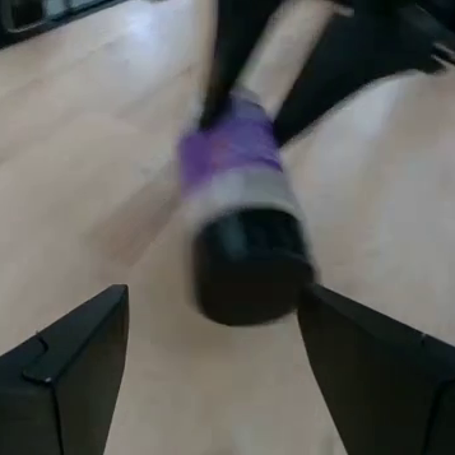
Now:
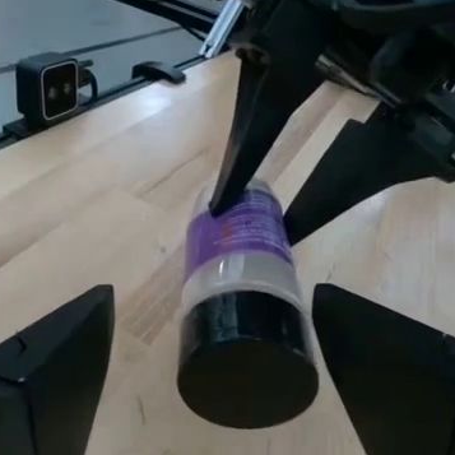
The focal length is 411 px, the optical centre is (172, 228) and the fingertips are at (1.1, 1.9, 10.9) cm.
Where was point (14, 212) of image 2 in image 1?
out of view
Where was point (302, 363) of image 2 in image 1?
[300, 264]
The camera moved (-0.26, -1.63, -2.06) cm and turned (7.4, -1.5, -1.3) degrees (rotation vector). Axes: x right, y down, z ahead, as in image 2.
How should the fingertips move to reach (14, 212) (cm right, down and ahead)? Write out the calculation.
In image 1: out of view, so can't triangulate
Estimated depth ≈ 26.2 cm
Right of the camera = (x − centre x) × depth / focal length = (14 − 172) × 26.2 / 411 = -10.1 cm
Down from the camera = (y − centre y) × depth / focal length = (212 − 228) × 26.2 / 411 = -1.0 cm
From the fingertips = (right, down, depth) − fingertips = (-10.1, -1.0, 26.2) − (1.1, 1.9, 10.9) = (-11.2, -2.9, 15.3) cm
Between the fingers? no
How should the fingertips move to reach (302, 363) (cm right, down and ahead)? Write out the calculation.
In image 1: (300, 264)
Lens distortion: small
With the camera's turn undone = (300, 264) rotated by (-7.4, 1.5, 1.3) degrees = (313, 322)
Disparity in y = 322 − 363 = -41 px
Pixels from centre = 322 − 228 = 94 px
Depth = (focal length × move down − pixels from centre × move ahead) / disparity = (411 × (-1.63) − 94 × (-2.06)) / (-41) = (-669.93 − (-193.64)) / (-41) = -476.29 / (-41) = 11.6 cm
Right of the camera = (x − centre x) × depth / focal length = (302 − 172) × 11.6 / 411 = 3.7 cm
Down from the camera = (y − centre y) × depth / focal length = (363 − 228) × 11.6 / 411 = 3.8 cm
From the fingertips = (right, down, depth) − fingertips = (3.7, 3.8, 11.6) − (1.1, 1.9, 10.9) = (2.6, 1.9, 0.7) cm
Between the fingers? no
